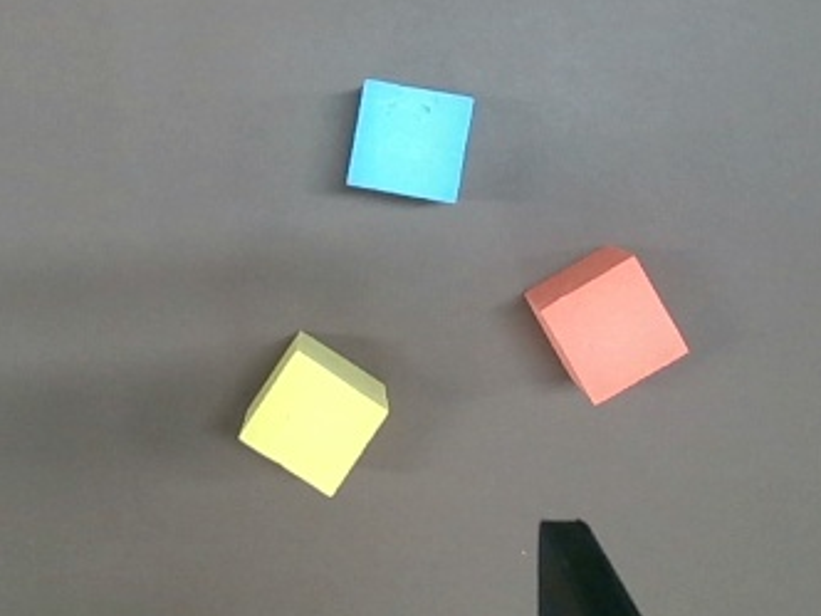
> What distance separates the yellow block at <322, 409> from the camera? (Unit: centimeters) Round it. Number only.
53
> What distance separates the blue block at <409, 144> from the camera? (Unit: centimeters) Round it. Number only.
52
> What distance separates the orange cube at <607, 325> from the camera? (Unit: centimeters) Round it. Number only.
53
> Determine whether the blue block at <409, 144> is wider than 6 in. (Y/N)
N
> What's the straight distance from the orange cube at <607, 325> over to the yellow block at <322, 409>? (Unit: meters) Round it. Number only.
0.16
